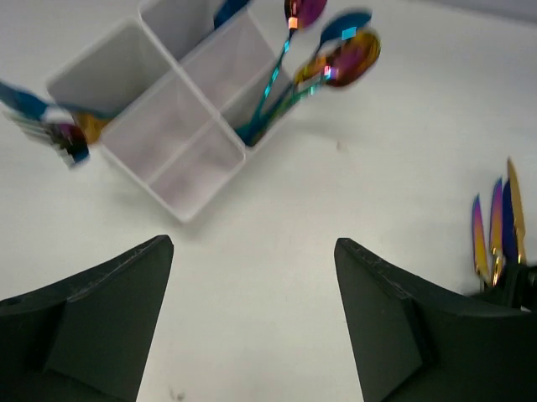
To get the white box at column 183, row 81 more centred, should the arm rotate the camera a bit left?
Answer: yes
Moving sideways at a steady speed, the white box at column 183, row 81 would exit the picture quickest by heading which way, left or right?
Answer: left
